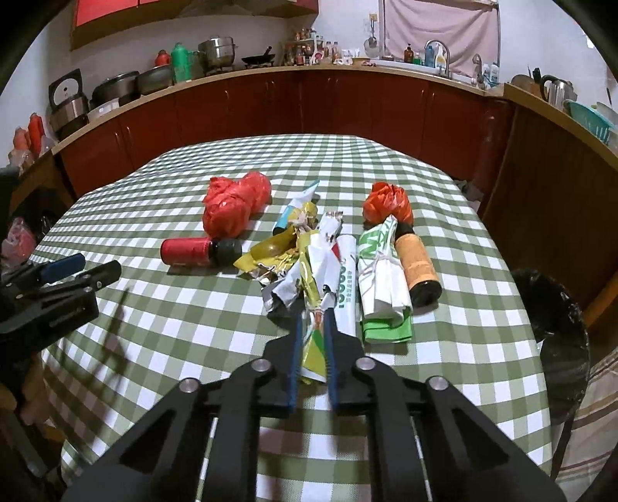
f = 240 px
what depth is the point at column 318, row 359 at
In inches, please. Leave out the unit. 4.5
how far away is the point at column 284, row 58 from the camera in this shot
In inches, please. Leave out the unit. 65.8
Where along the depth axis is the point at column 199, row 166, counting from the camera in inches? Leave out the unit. 14.1
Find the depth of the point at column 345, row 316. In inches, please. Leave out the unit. 5.2
